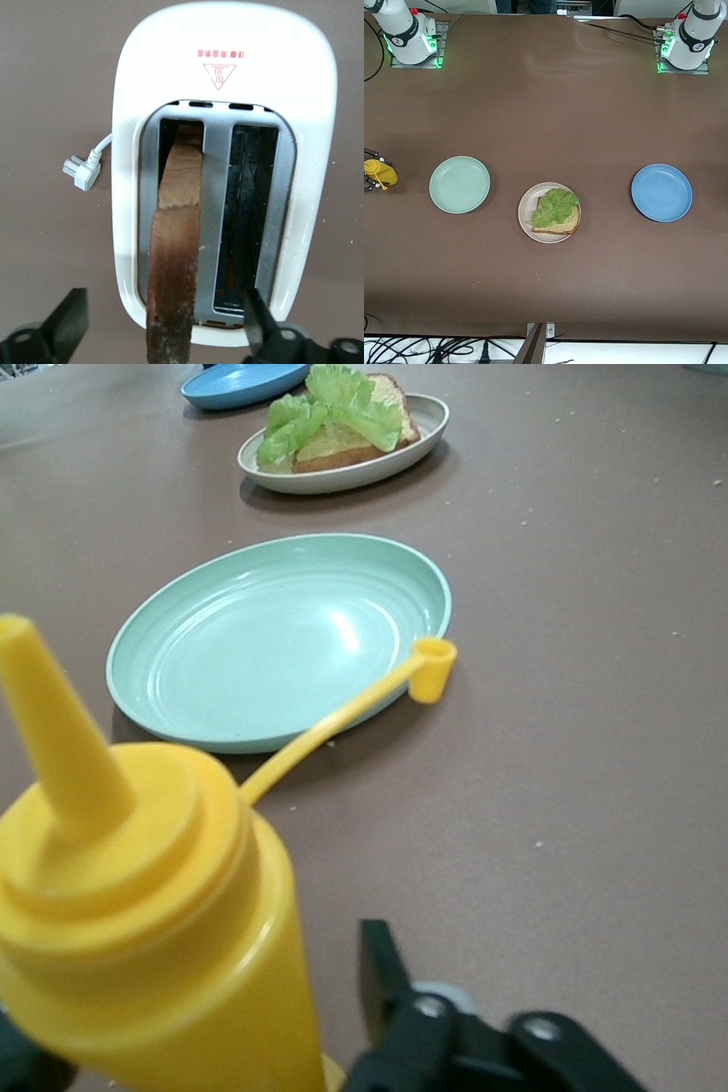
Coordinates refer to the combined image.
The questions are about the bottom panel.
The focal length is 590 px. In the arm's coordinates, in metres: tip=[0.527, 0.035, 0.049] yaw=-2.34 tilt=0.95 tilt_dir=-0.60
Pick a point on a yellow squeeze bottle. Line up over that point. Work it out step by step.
Yellow squeeze bottle: pixel (149, 926)
Going straight down, the gripper lands at: (285, 1018)
Offset right in the image ≈ 0.015 m (measured parallel to the ground, though from here the point appears left of the landing spot)
Offset up in the image ≈ -0.044 m (measured parallel to the ground, though from here the point appears above the landing spot)
Image right, in the arm's axes = (cos(yaw), sin(yaw)) = (cos(-2.34), sin(-2.34)) = (-0.696, -0.718)
Image up, in the arm's axes = (-sin(yaw), cos(yaw)) = (0.718, -0.696)
Move = offset right * image right + offset up * image up = 0.015 * (-0.696, -0.718) + (-0.044) * (0.718, -0.696) = (-0.042, 0.020) m
New position = tip + move = (0.527, 0.035) + (-0.042, 0.020) = (0.485, 0.055) m
Distance to move = sqrt((-0.042)^2 + 0.020^2) = 0.047 m
Lined up to begin with (within 0.02 m)? 0.047 >= 0.02, so no
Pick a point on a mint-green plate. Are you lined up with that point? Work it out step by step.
Mint-green plate: pixel (277, 645)
Going straight down, the gripper lands at: (285, 1018)
Offset right in the image ≈ 0.001 m
Offset up in the image ≈ 0.212 m
Image right, in the arm's axes = (cos(yaw), sin(yaw)) = (cos(-2.34), sin(-2.34)) = (-0.696, -0.718)
Image up, in the arm's axes = (-sin(yaw), cos(yaw)) = (0.718, -0.696)
Move = offset right * image right + offset up * image up = 0.001 * (-0.696, -0.718) + 0.212 * (0.718, -0.696) = (0.152, -0.148) m
New position = tip + move = (0.527, 0.035) + (0.152, -0.148) = (0.679, -0.113) m
Distance to move = sqrt(0.152^2 + (-0.148)^2) = 0.212 m
Lined up (within 0.02 m)? 0.212 >= 0.02, so no
